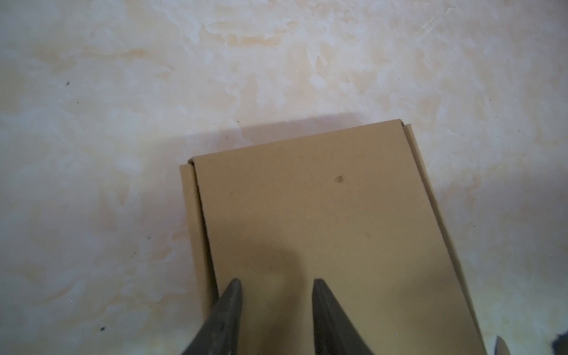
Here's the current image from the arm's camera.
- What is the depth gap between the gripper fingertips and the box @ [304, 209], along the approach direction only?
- 3.3 centimetres.
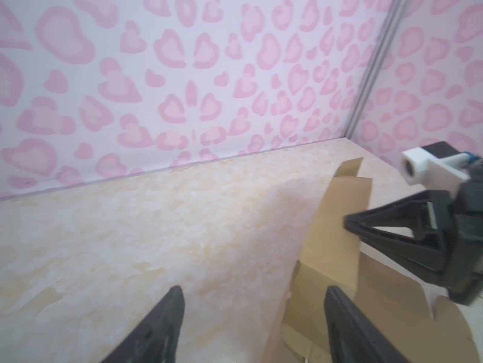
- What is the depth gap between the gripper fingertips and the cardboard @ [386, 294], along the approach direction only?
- 15.0 centimetres.
